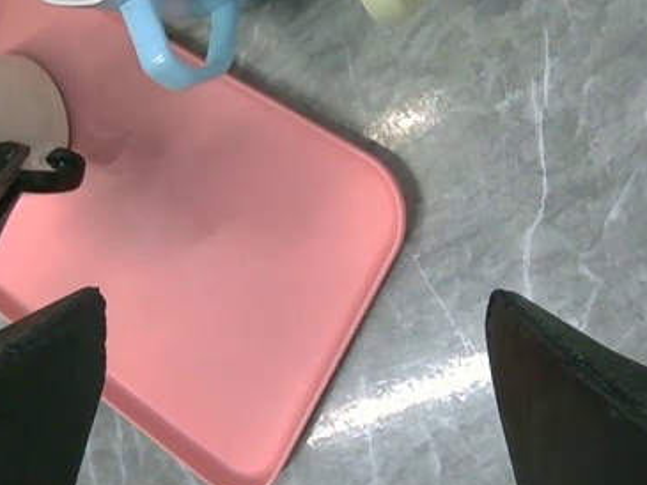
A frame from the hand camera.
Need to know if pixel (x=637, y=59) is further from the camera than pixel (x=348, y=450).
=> nope
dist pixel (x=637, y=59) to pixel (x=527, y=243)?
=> approx. 9.1 centimeters
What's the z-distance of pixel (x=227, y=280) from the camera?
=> approx. 39.1 centimeters
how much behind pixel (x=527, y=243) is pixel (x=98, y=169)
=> approx. 9.7 centimeters
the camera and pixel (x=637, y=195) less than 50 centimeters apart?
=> yep
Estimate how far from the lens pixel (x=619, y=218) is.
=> approx. 30.0 centimeters
